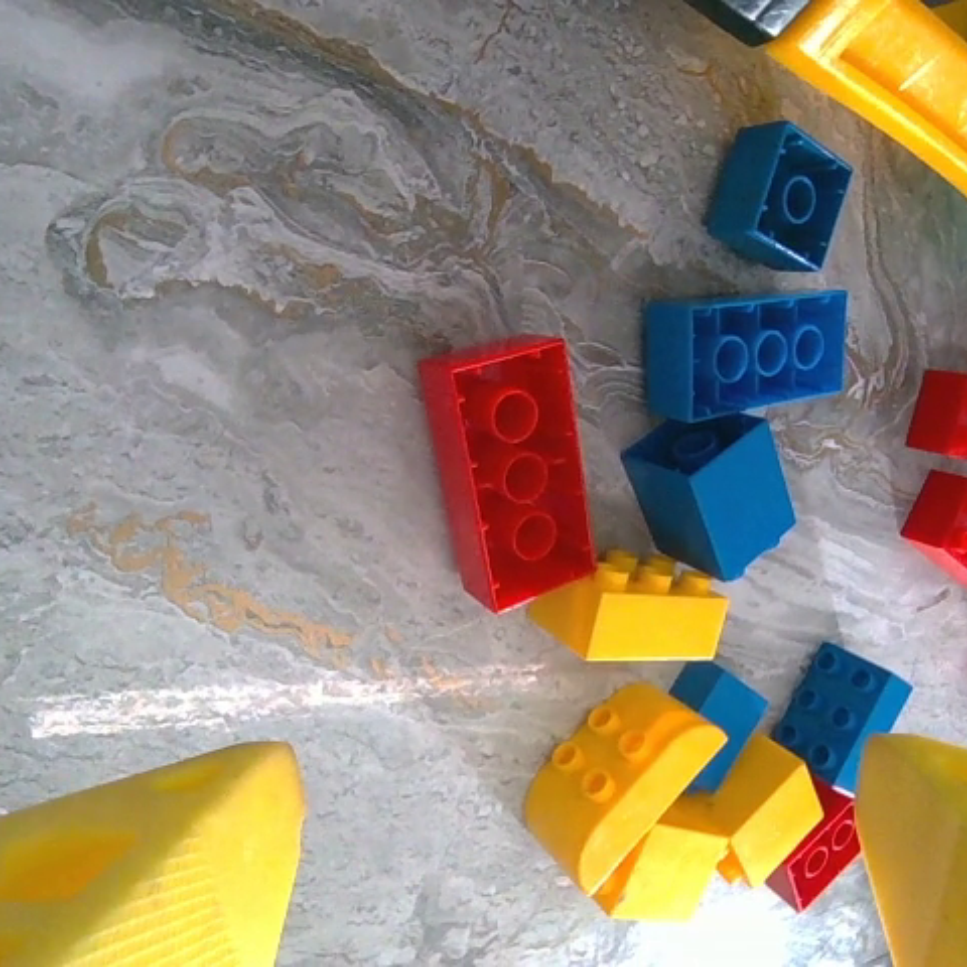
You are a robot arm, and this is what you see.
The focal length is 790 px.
If the blue brick at pixel [780, 192] were turned to face the red lego at pixel [498, 401], would it be facing to the left or right in the photo? Left
In 'from the camera, the red lego at pixel [498, 401] is on the ___ of the blue brick at pixel [780, 192]', which option is incorrect, left or right? Right
